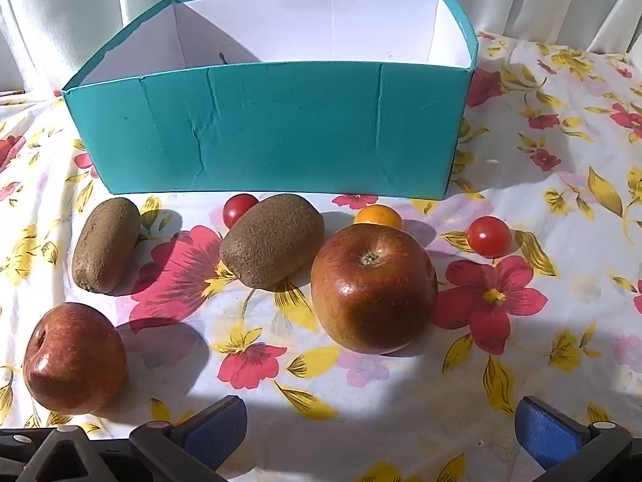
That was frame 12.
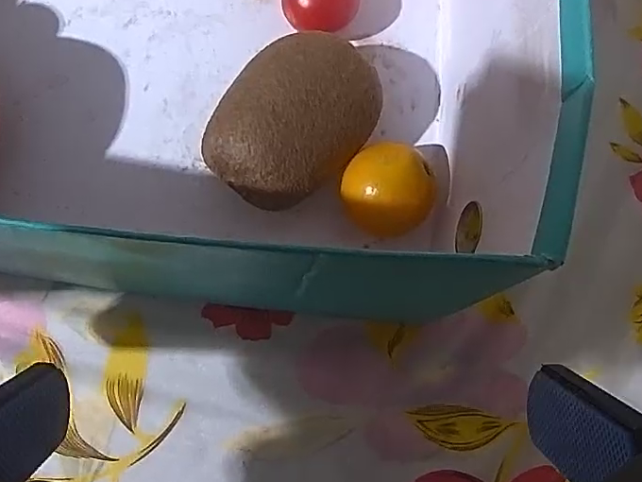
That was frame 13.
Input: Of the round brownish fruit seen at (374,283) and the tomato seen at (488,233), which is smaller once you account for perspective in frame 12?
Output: tomato
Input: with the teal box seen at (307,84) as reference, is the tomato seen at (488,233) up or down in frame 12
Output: down
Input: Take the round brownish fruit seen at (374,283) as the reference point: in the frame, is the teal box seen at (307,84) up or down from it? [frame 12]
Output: up
